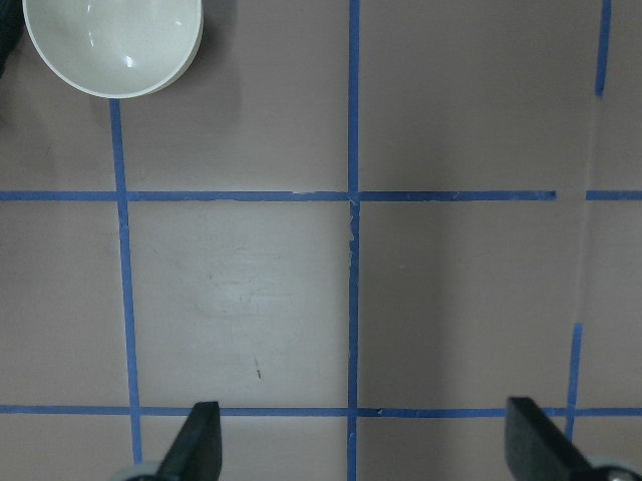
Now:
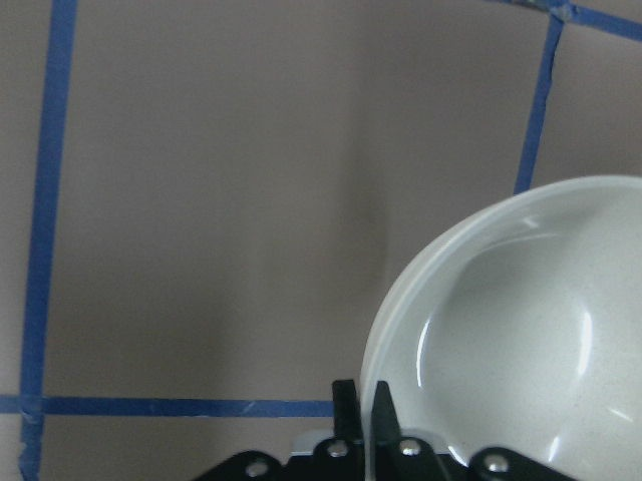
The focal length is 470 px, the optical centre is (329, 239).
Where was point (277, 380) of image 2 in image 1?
[480, 173]
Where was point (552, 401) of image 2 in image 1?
out of view
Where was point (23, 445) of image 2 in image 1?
[352, 211]
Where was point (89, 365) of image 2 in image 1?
[382, 166]
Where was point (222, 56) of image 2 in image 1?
out of view
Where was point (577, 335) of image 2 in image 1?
out of view
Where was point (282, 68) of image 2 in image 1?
out of view
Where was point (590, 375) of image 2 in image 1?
out of view
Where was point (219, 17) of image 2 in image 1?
out of view
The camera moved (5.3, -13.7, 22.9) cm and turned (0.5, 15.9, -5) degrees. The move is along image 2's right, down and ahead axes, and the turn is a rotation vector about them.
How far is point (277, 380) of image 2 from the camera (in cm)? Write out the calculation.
Match in image 1: (480, 173)
Lens distortion: small
Corrected for the turn = (480, 173) rotated by (-0.5, -15.9, 5) degrees = (349, 188)
Shift in y = 188 - 380 = -192 px
Pixels from centre = 188 - 239 = -51 px
Depth = (focal length · move down - pixels from centre · move ahead) / shift = (470 · (-13.7) - (-51) · 22.9) / (-192) = (-6439 - (-1167.9)) / (-192) = -5271.1 / (-192) = 27.5 cm
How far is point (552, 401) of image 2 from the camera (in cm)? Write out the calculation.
Match in image 1: out of view, so can't triangulate
Depth ≈ 20.0 cm
